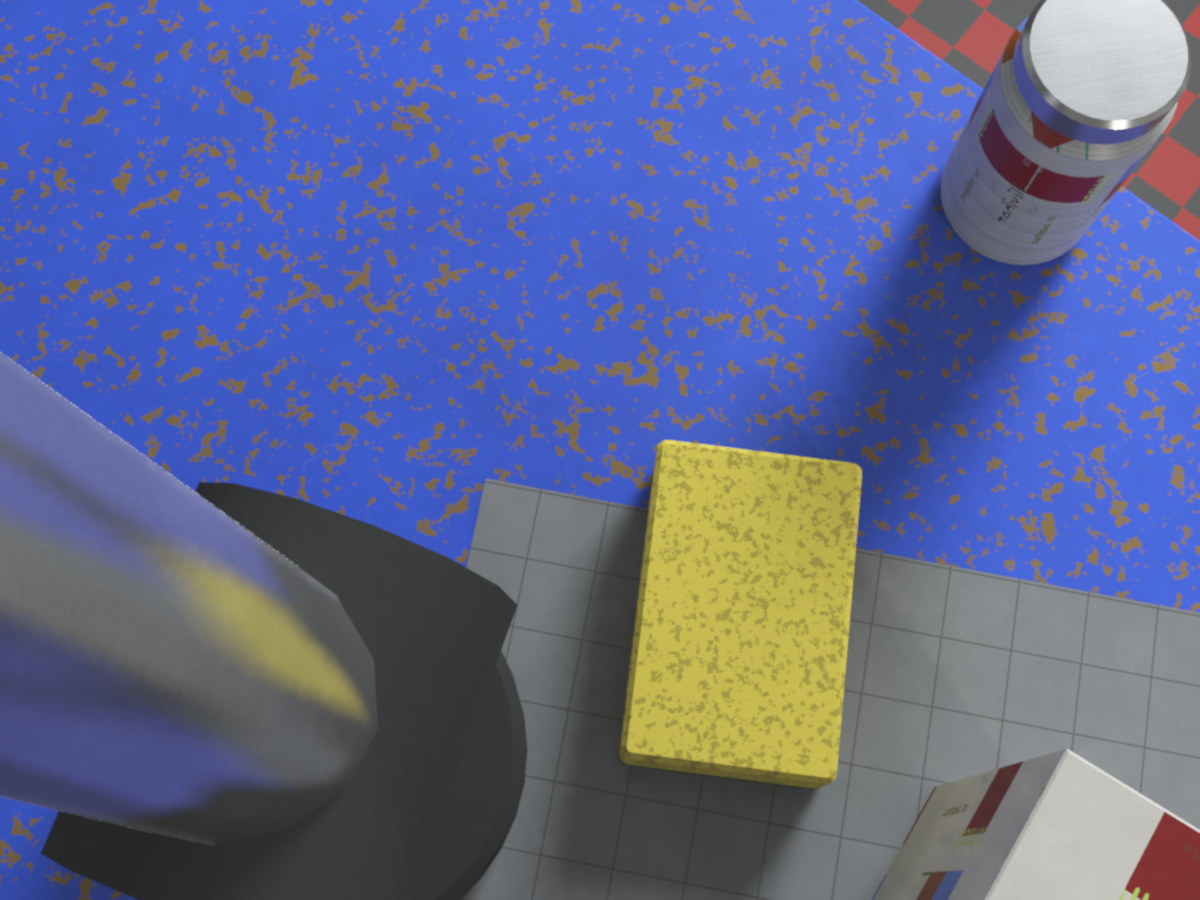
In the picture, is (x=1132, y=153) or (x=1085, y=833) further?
(x=1132, y=153)

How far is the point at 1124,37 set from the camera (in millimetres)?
524

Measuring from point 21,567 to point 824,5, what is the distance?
0.48 meters

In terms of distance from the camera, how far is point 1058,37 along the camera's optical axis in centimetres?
52.3

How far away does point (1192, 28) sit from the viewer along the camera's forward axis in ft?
5.56

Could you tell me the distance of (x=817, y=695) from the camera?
21.53 inches

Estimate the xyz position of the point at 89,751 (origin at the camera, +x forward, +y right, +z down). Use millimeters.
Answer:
(314, -101, 60)

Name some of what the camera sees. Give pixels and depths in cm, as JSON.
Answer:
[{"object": "jar", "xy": [1063, 124], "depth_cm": 52.3}]

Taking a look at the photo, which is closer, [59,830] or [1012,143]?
[59,830]

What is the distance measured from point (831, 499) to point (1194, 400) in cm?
16.0

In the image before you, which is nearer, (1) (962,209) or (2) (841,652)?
(2) (841,652)

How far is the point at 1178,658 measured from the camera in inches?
23.12

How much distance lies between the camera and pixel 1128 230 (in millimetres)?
634

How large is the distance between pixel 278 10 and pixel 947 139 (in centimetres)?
27.9

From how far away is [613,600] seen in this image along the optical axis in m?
0.59

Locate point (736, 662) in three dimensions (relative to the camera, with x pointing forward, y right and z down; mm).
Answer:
(550, 47, 73)

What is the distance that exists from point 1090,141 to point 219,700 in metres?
0.34

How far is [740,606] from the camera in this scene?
55.5 centimetres
